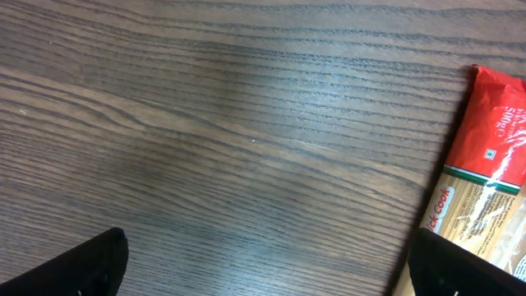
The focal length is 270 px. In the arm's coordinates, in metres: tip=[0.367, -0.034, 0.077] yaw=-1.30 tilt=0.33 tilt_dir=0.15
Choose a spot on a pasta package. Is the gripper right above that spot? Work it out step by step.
Pasta package: pixel (475, 212)
Spot straight below the gripper: (257, 182)
Error right in the image ≈ 0.137 m
Error up in the image ≈ -0.013 m
Image right, in the arm's axes = (cos(yaw), sin(yaw)) = (cos(-1.30), sin(-1.30)) = (0.267, -0.964)
Image up, in the arm's axes = (-sin(yaw), cos(yaw)) = (0.964, 0.267)
Move = error right × image right + error up × image up = 0.137 × (0.267, -0.964) + (-0.013) × (0.964, 0.267) = (0.024, -0.136) m
New position = tip + move = (0.367, -0.034) + (0.024, -0.136) = (0.391, -0.170) m
Distance to move = √(0.024² + (-0.136)²) = 0.138 m
Lined up (within 0.02 m)? 0.138 ≥ 0.02, so no
